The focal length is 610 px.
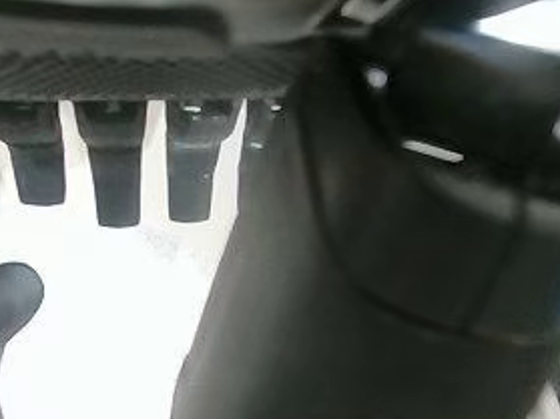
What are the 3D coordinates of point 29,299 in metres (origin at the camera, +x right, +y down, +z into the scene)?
(-0.258, 0.093, 0.592)

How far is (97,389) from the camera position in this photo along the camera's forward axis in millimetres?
634

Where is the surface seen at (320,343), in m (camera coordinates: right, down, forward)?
(0.004, 0.012, 0.055)

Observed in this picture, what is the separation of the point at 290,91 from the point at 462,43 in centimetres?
1.6

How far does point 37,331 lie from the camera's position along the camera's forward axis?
2.001 feet

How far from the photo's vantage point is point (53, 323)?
62.0 cm

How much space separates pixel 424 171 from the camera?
0.049 meters

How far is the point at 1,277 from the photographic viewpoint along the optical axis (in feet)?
1.905

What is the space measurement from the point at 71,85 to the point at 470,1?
46mm

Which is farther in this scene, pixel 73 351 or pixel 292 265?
pixel 73 351

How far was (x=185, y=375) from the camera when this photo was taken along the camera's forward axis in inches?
2.88

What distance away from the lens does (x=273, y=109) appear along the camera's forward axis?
0.317ft

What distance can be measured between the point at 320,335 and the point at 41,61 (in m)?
0.044

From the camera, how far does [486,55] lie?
0.055 metres

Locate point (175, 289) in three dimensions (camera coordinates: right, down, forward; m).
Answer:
(-0.121, 0.094, 0.694)

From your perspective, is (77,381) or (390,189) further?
(77,381)

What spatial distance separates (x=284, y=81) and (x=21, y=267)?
0.604 metres

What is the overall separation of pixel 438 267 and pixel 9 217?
635 millimetres

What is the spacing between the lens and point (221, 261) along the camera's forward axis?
0.219 feet
